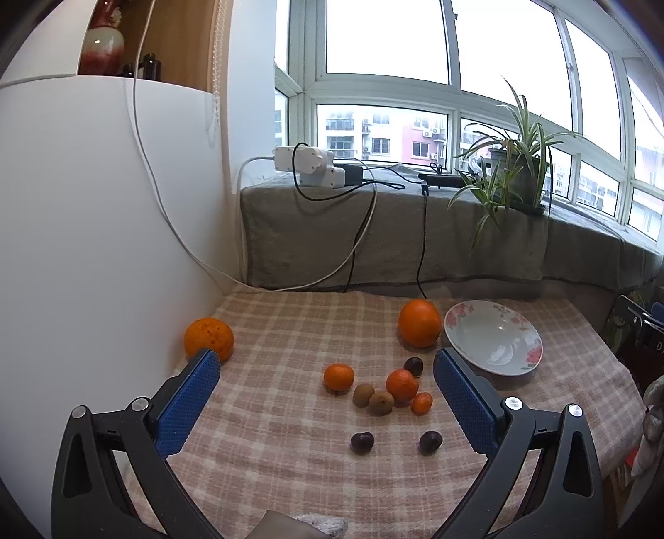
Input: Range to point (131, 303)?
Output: It's about 23.0 cm away.
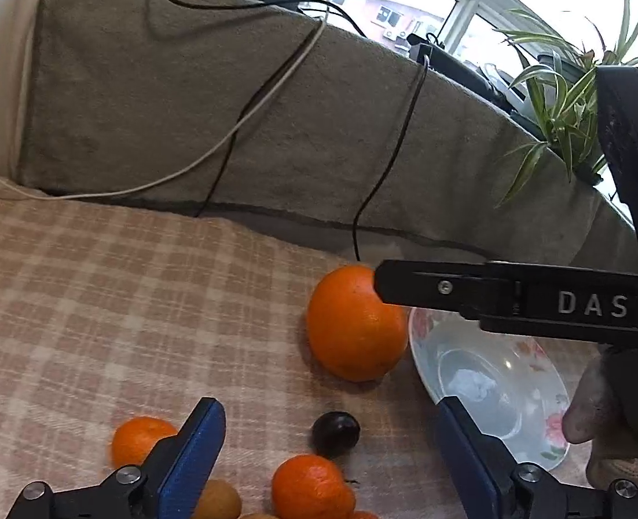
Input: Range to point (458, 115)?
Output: It's about 29.3 cm away.
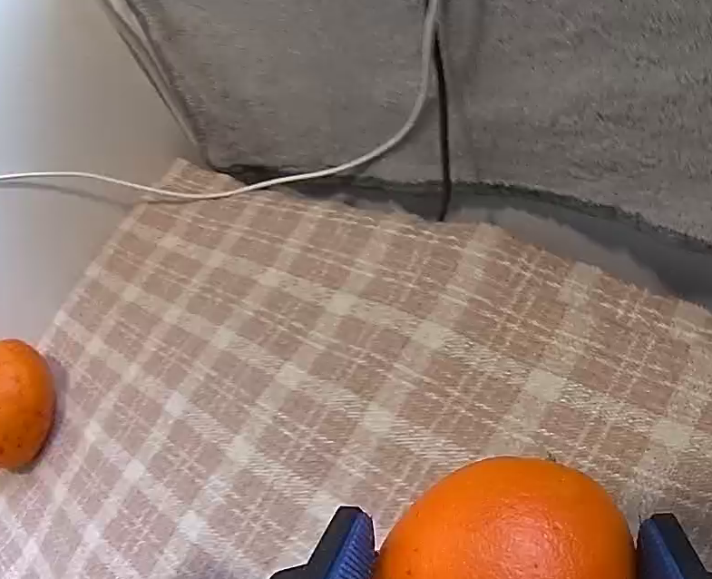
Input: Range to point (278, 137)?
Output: It's about 31.7 cm away.
